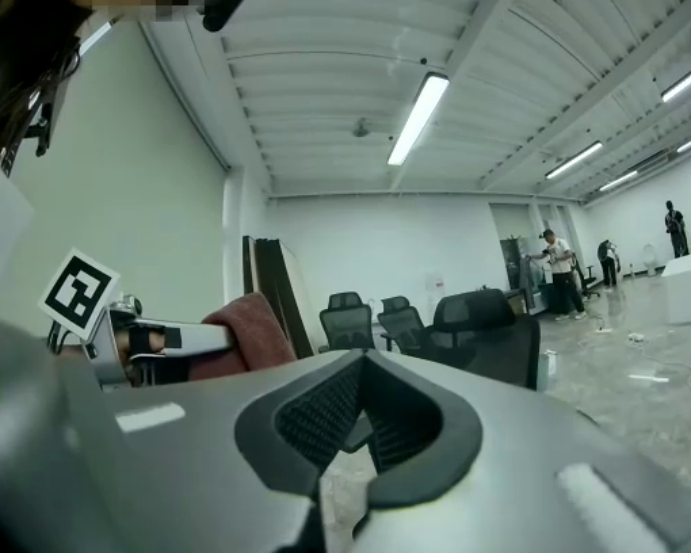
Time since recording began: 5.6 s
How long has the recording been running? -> 5.6 seconds
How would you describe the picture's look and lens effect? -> Wide-angle and distorted, slightly soft
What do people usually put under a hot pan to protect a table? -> A trivet or heatproof mat
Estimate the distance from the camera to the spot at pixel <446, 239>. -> 3.23 meters
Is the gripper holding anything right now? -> No, nothing appears to be held between its black fingers.
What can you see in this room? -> There are black office chairs, a reddish-brown cloth, a black-and-white square marker, ceiling lights and a few people in the background.
